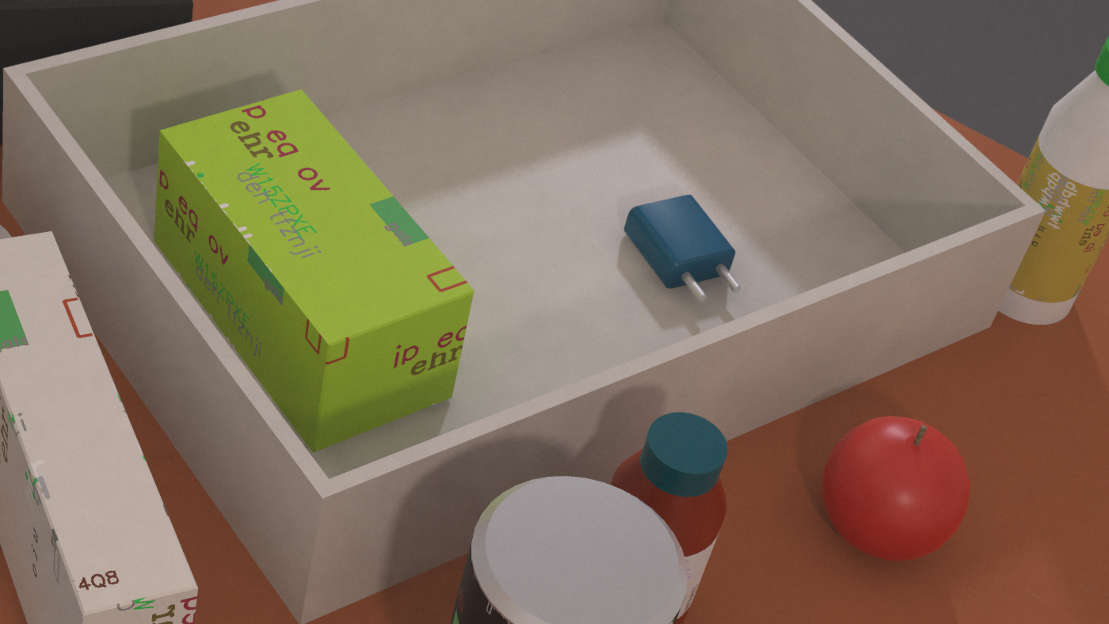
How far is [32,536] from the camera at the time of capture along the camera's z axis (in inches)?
28.10

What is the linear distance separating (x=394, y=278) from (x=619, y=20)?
12.07 inches

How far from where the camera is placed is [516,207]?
969 millimetres

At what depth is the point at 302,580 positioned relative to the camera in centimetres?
76.3

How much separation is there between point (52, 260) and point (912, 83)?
197.1 centimetres

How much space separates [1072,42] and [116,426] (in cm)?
224.0

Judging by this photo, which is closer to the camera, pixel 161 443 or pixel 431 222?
pixel 161 443

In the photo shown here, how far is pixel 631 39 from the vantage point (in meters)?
1.082

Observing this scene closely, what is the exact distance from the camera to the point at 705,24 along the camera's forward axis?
107.2 cm

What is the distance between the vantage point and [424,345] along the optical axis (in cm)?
83.1

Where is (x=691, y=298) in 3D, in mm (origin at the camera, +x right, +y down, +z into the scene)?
(63, -6, 947)

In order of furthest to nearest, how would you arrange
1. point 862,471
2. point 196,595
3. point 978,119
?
point 978,119 → point 862,471 → point 196,595

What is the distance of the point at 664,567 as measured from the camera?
2.258ft

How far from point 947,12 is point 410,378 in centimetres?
203.7

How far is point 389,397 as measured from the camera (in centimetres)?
84.2

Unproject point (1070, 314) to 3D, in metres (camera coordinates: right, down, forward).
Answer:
(0.250, 0.001, 0.995)

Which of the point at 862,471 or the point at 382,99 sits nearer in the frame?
the point at 862,471
